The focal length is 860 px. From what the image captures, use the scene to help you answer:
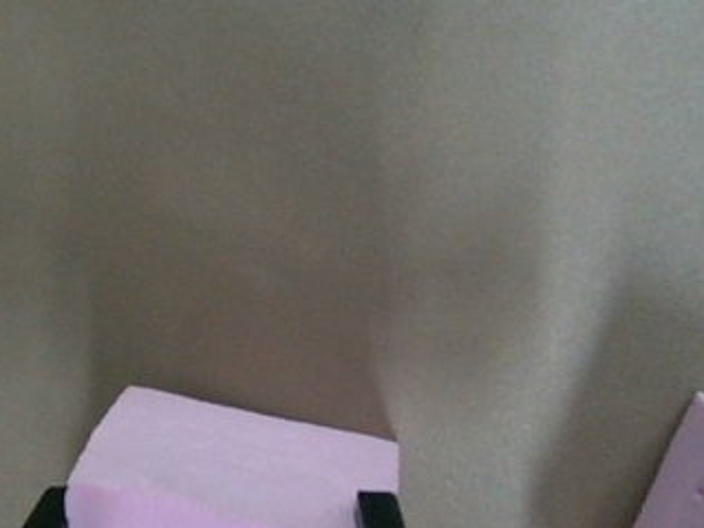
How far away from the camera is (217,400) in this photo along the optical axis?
19.9 cm

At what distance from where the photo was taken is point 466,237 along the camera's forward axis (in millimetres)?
188

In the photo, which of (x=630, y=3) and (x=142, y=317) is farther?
(x=142, y=317)

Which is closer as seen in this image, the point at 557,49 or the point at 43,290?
the point at 557,49

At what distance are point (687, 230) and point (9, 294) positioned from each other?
0.506 ft

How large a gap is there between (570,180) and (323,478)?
0.080 m

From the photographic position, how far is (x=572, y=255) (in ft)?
0.608

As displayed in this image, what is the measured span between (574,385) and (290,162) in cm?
7.8

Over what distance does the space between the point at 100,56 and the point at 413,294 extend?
90 mm

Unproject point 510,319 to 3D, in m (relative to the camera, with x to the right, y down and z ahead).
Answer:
(0.034, 0.012, 0.188)

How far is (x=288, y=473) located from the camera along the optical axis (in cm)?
16.1

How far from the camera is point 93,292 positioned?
7.87 inches

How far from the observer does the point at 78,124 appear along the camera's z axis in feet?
0.643

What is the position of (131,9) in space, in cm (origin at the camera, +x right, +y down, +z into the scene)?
(-5.1, -5.8, 19.1)

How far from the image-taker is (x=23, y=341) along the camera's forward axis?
204mm

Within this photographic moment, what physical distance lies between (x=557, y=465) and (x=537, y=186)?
6.0 cm

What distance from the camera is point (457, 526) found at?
7.69 inches

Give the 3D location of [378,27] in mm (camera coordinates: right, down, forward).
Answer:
(6, -51, 185)

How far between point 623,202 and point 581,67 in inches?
1.15

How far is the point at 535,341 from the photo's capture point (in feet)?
0.618
